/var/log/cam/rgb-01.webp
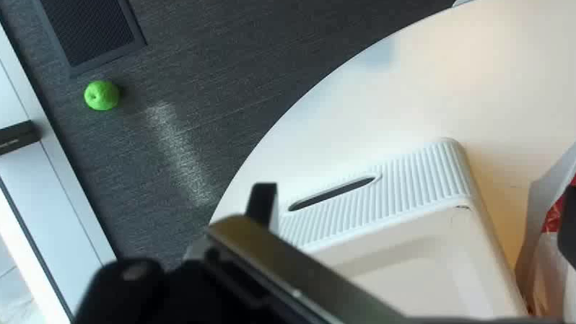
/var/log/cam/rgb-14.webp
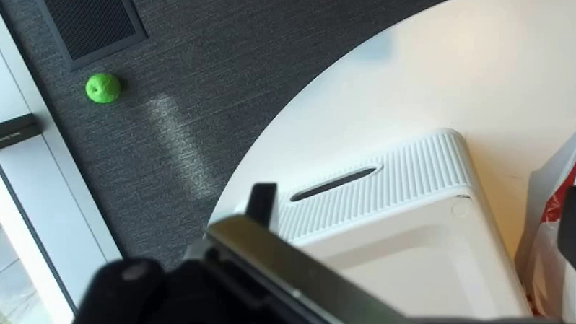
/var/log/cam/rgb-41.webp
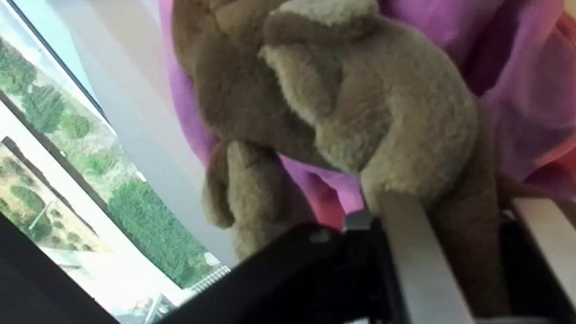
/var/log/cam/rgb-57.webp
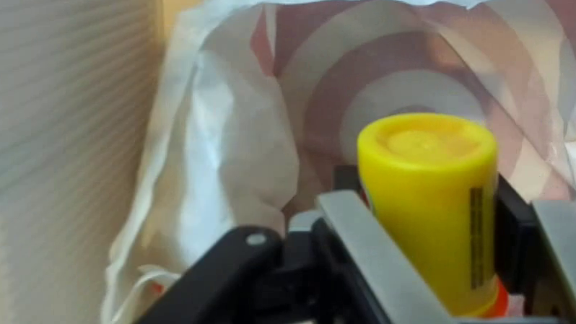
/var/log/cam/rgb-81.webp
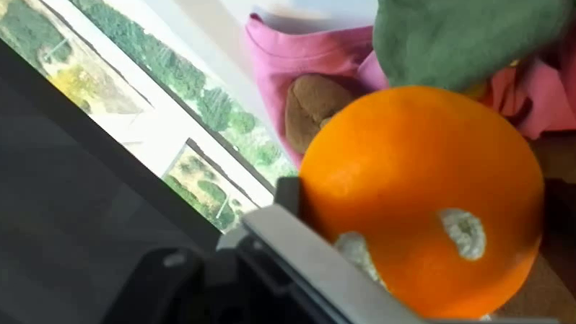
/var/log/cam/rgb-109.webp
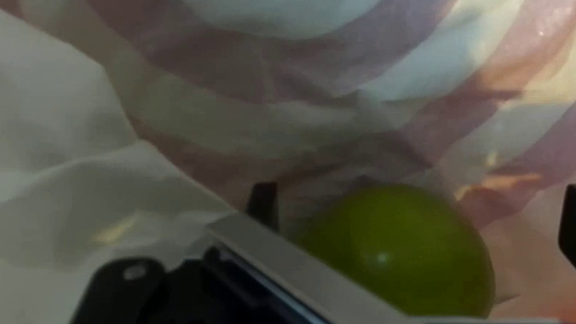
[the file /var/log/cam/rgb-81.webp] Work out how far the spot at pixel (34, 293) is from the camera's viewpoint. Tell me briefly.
95.3 cm.
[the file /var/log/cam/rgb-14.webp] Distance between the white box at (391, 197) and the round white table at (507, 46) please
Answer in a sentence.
That's roughly 22.0 cm.
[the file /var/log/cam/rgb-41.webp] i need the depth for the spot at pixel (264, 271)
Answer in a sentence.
That's 10.5 cm.
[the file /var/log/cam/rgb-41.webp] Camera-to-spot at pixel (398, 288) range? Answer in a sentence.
The spot at pixel (398, 288) sits about 9.3 cm away.
